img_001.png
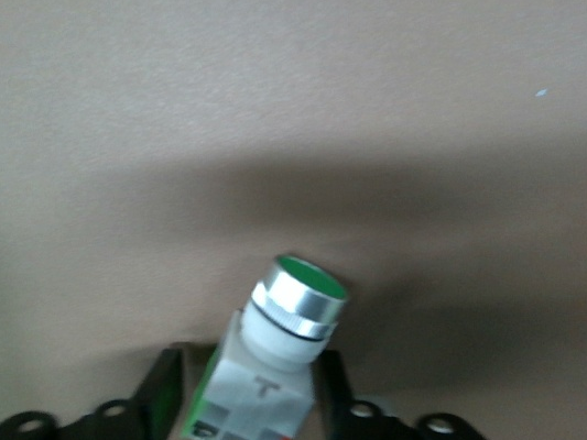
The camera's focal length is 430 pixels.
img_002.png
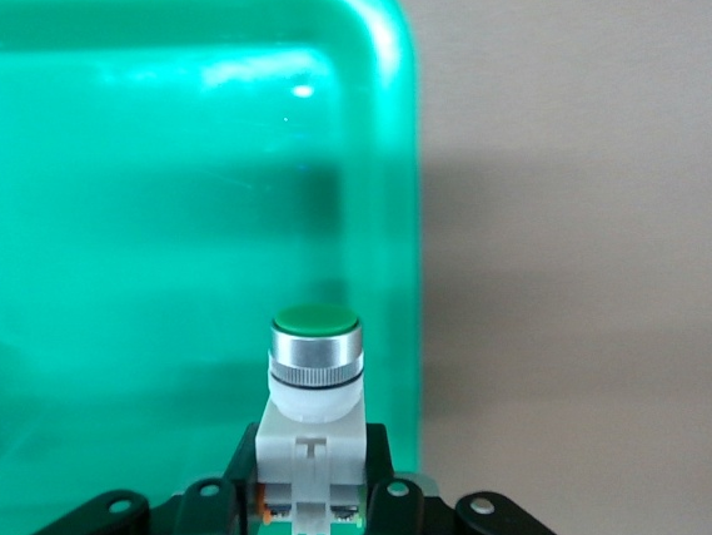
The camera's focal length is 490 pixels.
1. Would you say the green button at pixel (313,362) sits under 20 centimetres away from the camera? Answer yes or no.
yes
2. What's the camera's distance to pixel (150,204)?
18.7 centimetres
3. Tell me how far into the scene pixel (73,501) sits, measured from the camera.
23.1 centimetres
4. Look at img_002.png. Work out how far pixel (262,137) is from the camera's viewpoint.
18.3 centimetres
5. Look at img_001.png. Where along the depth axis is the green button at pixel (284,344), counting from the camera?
13.2 centimetres
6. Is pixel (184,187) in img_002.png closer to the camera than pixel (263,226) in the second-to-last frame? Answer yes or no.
no
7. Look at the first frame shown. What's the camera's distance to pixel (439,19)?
13.3 centimetres
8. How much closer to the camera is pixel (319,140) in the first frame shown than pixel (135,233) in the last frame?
5.0 centimetres
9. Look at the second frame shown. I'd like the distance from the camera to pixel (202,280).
19.9 centimetres
